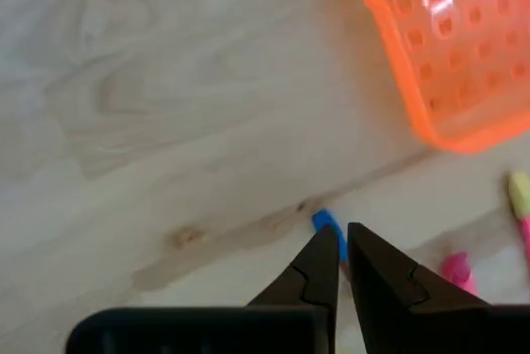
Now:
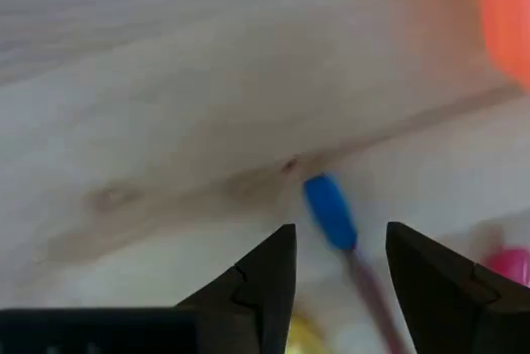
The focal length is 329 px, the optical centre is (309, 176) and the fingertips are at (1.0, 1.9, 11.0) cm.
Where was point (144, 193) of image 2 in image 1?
[205, 232]
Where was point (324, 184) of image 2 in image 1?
[324, 216]
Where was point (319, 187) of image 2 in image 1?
[321, 219]
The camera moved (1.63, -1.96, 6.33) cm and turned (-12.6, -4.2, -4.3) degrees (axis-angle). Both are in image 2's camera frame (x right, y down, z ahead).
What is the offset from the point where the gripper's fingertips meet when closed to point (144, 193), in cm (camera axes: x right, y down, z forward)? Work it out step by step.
Match in image 1: (205, 232)
Lens distortion: small
Without the rotation = (205, 232) rotated by (12.6, 4.2, 4.3) degrees = (231, 152)
Shift in x = 231 - 144 = 87 px
Pixels from centre = 231 - 309 = -78 px
Depth = (focal length · move right - pixels from centre · move ahead) / shift = (329 · 1.63 - (-78) · 6.33) / 87 = (536.27 - (-493.74)) / 87 = 1030.01 / 87 = 11.8 cm
Right of the camera = (x - centre x) · depth / focal length = (144 - 309) · 11.8 / 329 = -5.9 cm
Down from the camera = (y - centre y) · depth / focal length = (193 - 176) · 11.8 / 329 = 0.6 cm
Offset = (right, down, depth) - fingertips = (-5.9, 0.6, 11.8) - (1.0, 1.9, 11.0) = (-6.9, -1.3, 0.8) cm
Between the fingers? no
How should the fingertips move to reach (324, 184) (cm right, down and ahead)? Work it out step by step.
Match in image 1: (324, 216)
Lens distortion: small
Without the rotation = (324, 216) rotated by (12.6, 4.2, 4.3) degrees = (348, 145)
Shift in y = 145 - 184 = -39 px
Pixels from centre = 145 - 176 = -31 px
Depth = (focal length · move down - pixels from centre · move ahead) / shift = (329 · (-1.96) - (-31) · 6.33) / (-39) = (-644.84 - (-196.23)) / (-39) = -448.61 / (-39) = 11.5 cm
Right of the camera = (x - centre x) · depth / focal length = (324 - 309) · 11.5 / 329 = 0.5 cm
Down from the camera = (y - centre y) · depth / focal length = (184 - 176) · 11.5 / 329 = 0.3 cm
Offset = (right, down, depth) - fingertips = (0.5, 0.3, 11.5) - (1.0, 1.9, 11.0) = (-0.5, -1.6, 0.5) cm
Between the fingers? maybe
